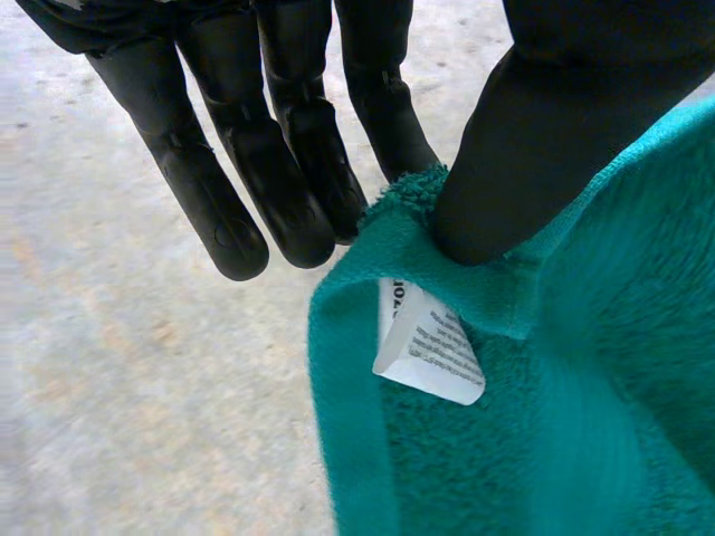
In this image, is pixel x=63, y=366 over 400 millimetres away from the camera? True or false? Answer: true
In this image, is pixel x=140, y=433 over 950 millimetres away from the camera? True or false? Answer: false
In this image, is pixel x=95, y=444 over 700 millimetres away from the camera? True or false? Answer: false
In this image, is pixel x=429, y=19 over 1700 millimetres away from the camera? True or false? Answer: false
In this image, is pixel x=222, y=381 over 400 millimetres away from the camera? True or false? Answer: true
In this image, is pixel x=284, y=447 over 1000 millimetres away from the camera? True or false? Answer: false
